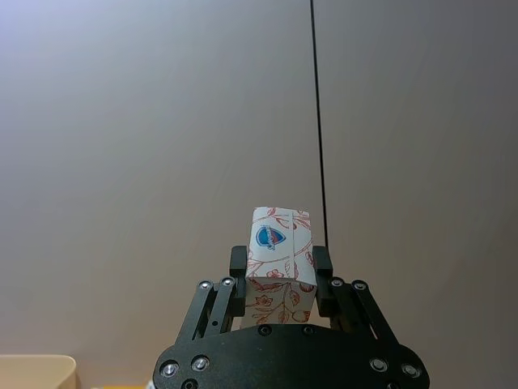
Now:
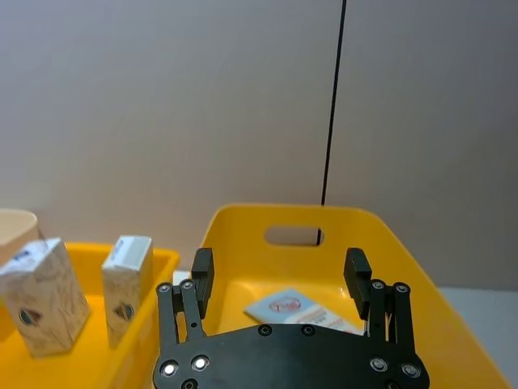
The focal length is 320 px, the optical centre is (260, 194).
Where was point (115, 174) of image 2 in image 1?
[146, 316]
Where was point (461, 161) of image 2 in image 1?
[452, 280]
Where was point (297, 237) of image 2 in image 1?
hidden
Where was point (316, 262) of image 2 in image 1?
out of view
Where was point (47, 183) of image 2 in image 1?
[87, 328]
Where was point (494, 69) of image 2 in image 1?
[456, 202]
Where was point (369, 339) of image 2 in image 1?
on the gripper
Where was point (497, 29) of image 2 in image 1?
[448, 173]
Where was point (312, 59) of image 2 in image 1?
[303, 209]
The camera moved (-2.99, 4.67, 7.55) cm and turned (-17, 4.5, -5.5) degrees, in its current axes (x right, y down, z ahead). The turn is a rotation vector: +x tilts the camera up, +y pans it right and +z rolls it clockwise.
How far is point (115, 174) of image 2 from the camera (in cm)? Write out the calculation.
In image 1: (146, 316)
Lens distortion: small
With the camera's turn undone = (146, 316) rotated by (17, -4.5, 5.5) degrees = (118, 206)
Shift in y = 206 - 174 = 32 px
Pixels from centre = 206 - 194 = 12 px
Depth = (focal length * move down - pixels from centre * move ahead) / shift = (320 * 4.67 - 12 * 7.55) / 32 = (1494.4 - 90.6) / 32 = 1403.8 / 32 = 43.9 cm
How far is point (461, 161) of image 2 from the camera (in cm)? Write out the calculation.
In image 1: (452, 280)
Lens distortion: small
With the camera's turn undone = (452, 280) rotated by (17, -4.5, 5.5) degrees = (409, 197)
Shift in x = 409 - 461 = -52 px
Pixels from centre = 409 - 260 = 149 px
Depth = (focal length * move right - pixels from centre * move ahead) / shift = (320 * (-2.99) - 149 * 7.55) / (-52) = (-956.8 - 1124.95) / (-52) = -2081.75 / (-52) = 40.0 cm
